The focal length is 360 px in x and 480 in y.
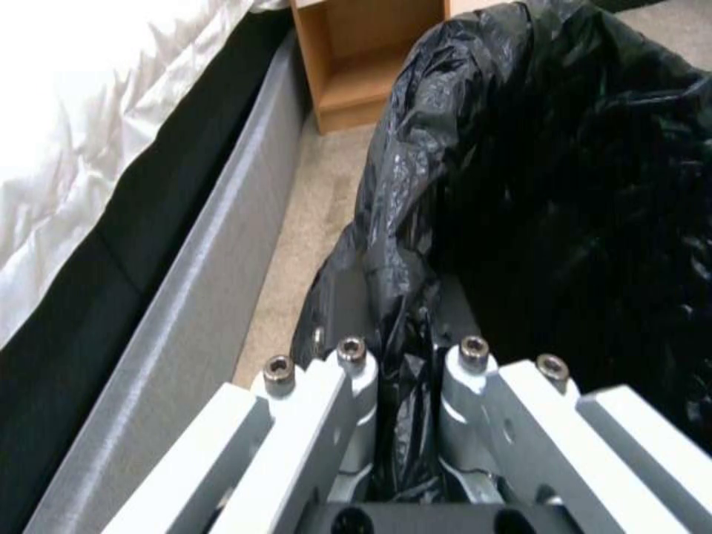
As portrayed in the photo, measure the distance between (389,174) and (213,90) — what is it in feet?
2.196

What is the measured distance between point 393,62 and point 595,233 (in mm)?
1032

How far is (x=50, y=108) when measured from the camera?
34.2 cm

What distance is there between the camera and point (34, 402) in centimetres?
36.8

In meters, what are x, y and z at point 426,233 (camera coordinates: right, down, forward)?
(0.023, -0.009, 0.116)

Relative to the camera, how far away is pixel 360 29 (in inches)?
47.45

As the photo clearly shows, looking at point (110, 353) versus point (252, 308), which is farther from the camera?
point (252, 308)

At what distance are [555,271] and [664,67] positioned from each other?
8.3 centimetres

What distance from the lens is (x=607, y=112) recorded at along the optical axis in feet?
0.527

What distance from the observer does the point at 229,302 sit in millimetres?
627

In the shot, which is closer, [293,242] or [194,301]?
[194,301]

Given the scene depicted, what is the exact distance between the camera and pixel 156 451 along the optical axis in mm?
458

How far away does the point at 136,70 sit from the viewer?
1.514ft

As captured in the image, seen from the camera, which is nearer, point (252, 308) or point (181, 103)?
point (181, 103)

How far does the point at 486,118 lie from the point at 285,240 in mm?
715

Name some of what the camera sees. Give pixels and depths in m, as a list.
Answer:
- black bag [564,186]: 0.180 m

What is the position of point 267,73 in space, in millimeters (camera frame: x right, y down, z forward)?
(-226, -385, 942)

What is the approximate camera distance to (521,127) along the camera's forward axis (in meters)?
0.157
